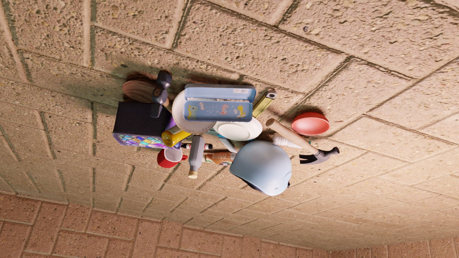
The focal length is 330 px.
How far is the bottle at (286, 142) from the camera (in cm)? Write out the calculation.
Edges: (274, 133), (301, 148)
Actual size across the line of sight ~ 11.1 cm
Size in the image = sqrt((301 - 274)**2 + (148 - 133)**2) = 31 px
Distance = focal length * actual size / size in the image = 330 * 11.1 / 31 = 118.2 cm
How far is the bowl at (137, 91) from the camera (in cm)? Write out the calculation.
Edges: (121, 87), (156, 87)
Actual size across the line of sight ~ 10.3 cm
Size in the image = 156 - 121 = 35 px
Distance = focal length * actual size / size in the image = 330 * 10.3 / 35 = 97.1 cm
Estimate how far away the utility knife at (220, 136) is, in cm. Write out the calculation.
Edges: (207, 131), (251, 141)
Actual size across the line of sight ~ 16.9 cm
Size in the image = sqrt((251 - 207)**2 + (141 - 131)**2) = 45 px
Distance = focal length * actual size / size in the image = 330 * 16.9 / 45 = 123.9 cm
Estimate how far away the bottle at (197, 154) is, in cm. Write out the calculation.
Edges: (199, 135), (191, 178)
Actual size across the line of sight ~ 17.1 cm
Size in the image = sqrt((199 - 191)**2 + (178 - 135)**2) = 44 px
Distance = focal length * actual size / size in the image = 330 * 17.1 / 44 = 128.3 cm
